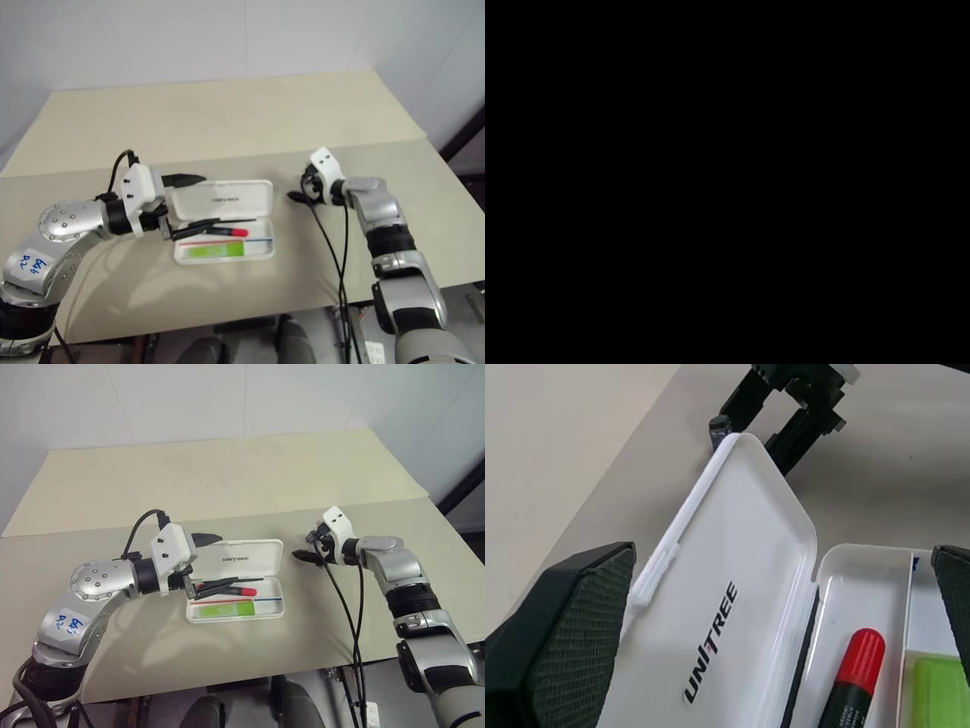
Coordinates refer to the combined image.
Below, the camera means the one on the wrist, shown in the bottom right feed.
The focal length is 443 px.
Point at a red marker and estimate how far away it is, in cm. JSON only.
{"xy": [841, 702], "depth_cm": 19.0}
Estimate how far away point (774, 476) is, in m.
0.232
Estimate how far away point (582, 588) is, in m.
0.072
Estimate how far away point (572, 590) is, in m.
0.070
